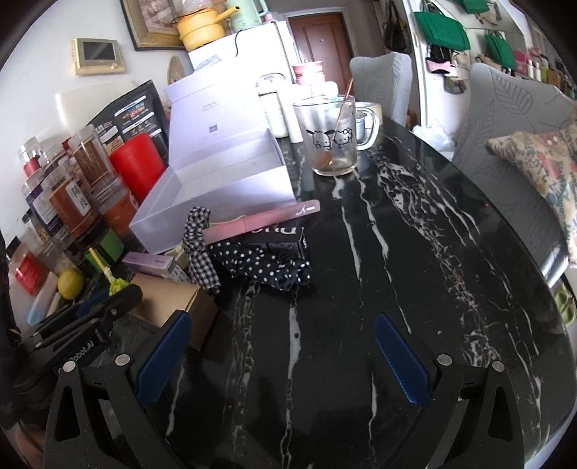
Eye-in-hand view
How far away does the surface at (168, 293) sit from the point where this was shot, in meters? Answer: 0.167 meters
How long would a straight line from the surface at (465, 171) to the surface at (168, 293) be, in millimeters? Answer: 602 millimeters
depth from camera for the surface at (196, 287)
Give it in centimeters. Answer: 16.4 centimeters
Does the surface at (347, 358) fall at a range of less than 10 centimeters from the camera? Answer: No
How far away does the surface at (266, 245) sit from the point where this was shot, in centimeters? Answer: 20.4 centimeters
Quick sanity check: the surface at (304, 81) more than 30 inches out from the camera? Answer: No
